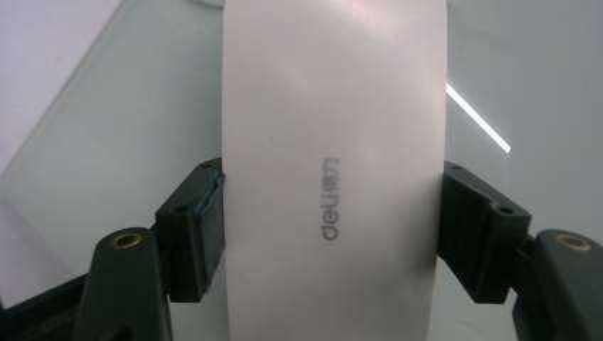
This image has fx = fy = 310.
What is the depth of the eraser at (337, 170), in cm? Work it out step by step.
True size ~ 6.2 cm
Opposite edges: (223, 170), (441, 170)
Apparent size = 441 - 223 = 218 px
Depth = focal length * true size / apparent size = 310 * 6.2 / 218 = 8.8 cm
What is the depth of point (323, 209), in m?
0.088
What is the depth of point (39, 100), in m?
0.184
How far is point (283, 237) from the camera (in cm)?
8.8
